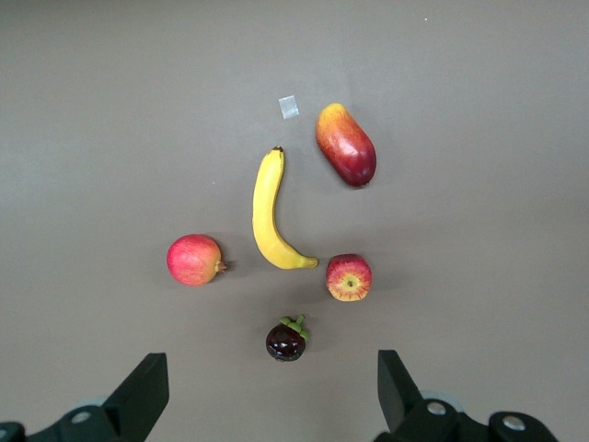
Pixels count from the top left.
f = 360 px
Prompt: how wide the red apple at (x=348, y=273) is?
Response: 6.4 centimeters

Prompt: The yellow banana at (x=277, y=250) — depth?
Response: 53.2 centimeters

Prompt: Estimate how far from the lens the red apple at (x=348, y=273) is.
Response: 50.4 centimeters

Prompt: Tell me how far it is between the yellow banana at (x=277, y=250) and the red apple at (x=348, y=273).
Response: 11.0 centimeters

